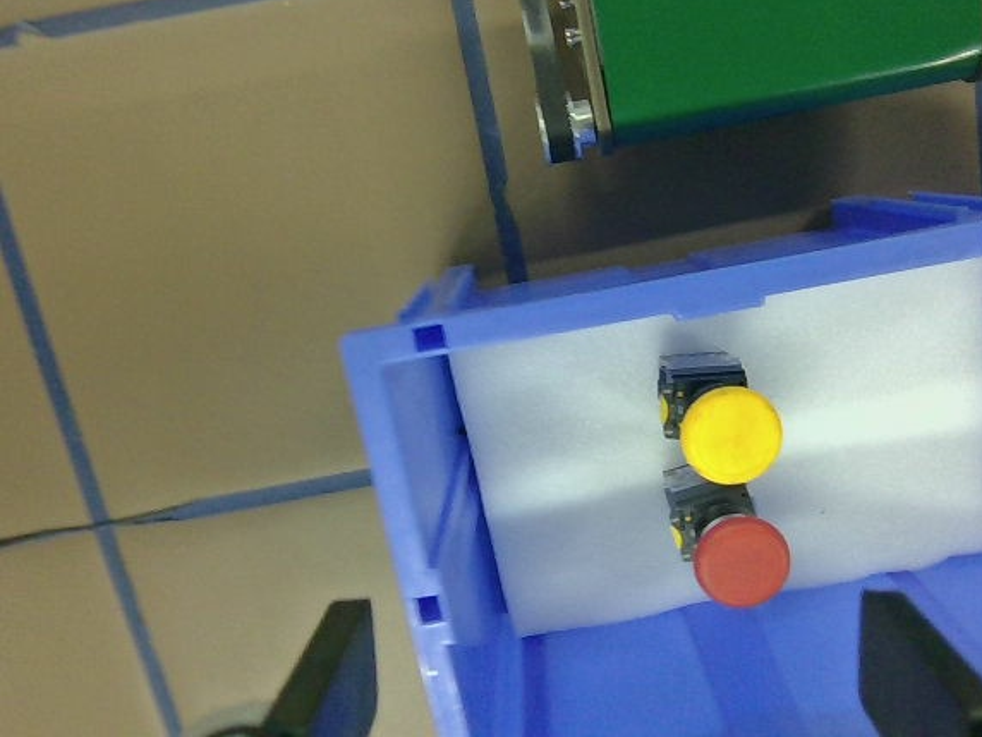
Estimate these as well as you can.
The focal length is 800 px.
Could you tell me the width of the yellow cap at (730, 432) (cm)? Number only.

3.8

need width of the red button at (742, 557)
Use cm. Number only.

3.7

